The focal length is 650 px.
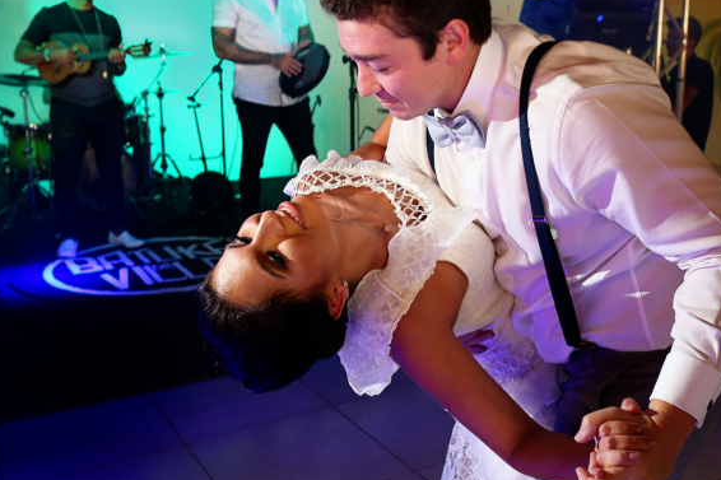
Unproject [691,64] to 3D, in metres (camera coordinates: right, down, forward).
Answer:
(3.07, -1.64, 6.16)

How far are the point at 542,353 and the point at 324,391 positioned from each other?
6.26 ft

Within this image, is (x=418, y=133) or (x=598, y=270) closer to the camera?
(x=598, y=270)

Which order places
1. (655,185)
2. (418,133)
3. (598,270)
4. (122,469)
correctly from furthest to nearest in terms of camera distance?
1. (122,469)
2. (418,133)
3. (598,270)
4. (655,185)

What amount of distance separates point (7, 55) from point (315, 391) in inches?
152

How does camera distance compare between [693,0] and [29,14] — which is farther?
[693,0]

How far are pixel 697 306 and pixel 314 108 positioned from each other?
454 centimetres

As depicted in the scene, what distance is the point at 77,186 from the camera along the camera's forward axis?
15.1 ft

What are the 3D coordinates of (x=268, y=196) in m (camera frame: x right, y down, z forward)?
(-0.77, -0.36, 5.44)

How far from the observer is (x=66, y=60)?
4.46 meters

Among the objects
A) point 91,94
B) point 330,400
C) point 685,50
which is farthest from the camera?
point 685,50

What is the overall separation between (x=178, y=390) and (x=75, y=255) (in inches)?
80.9

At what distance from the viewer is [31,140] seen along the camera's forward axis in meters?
4.89

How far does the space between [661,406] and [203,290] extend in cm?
88

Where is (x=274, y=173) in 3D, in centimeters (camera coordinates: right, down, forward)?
(-72, -55, 541)

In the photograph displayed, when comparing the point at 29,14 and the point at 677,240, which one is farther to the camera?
the point at 29,14

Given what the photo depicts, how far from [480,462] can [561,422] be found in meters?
0.31

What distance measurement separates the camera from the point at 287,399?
10.1ft

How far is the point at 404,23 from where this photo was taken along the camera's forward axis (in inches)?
42.9

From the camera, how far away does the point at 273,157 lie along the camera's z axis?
5.39 metres

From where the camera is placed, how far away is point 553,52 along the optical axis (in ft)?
3.74

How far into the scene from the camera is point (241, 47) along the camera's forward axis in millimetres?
4730

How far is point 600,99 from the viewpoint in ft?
3.35
